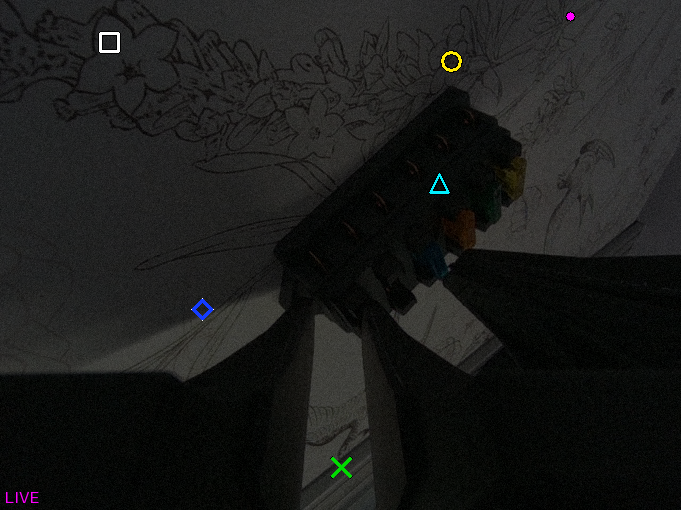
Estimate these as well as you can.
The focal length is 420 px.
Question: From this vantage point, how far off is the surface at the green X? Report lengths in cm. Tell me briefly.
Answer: Roughly 30.7 cm.

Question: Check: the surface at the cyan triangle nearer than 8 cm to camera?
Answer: No

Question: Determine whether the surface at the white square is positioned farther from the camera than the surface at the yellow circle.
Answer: No

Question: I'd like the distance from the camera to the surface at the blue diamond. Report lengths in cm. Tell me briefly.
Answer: Roughly 13.6 cm.

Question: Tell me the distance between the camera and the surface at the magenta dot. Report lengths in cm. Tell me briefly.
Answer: Looks like 18.9 cm.

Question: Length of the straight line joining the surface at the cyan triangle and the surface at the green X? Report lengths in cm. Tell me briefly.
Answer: Approximately 24.7 cm.

